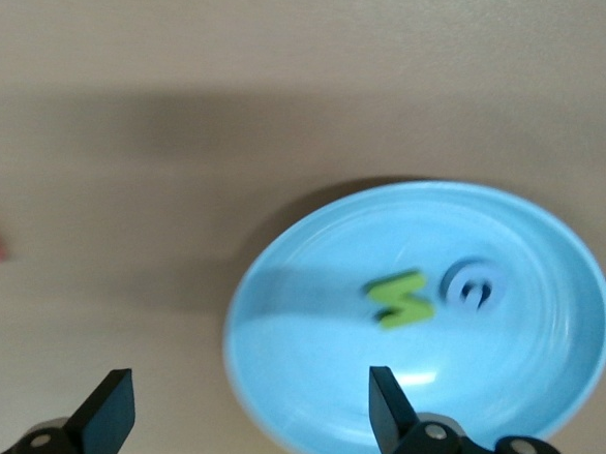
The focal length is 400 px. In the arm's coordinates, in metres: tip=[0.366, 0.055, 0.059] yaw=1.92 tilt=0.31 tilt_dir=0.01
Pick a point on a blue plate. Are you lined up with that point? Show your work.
Blue plate: at (498, 351)
Spot straight below the gripper: (267, 295)
Error right in the image ≈ 0.132 m
Error up in the image ≈ -0.037 m
Image right, in the arm's axes = (cos(yaw), sin(yaw)) = (cos(1.92), sin(1.92)) = (-0.342, 0.940)
Image up, in the arm's axes = (-sin(yaw), cos(yaw)) = (-0.940, -0.342)
Move = error right * image right + error up * image up = 0.132 * (-0.342, 0.940) + (-0.037) * (-0.940, -0.342) = (-0.010, 0.137) m
New position = tip + move = (0.366, 0.055) + (-0.010, 0.137) = (0.356, 0.192) m
Distance to move = sqrt((-0.010)^2 + 0.137^2) = 0.137 m
Lined up (within 0.02 m)? 0.137 >= 0.02, so no
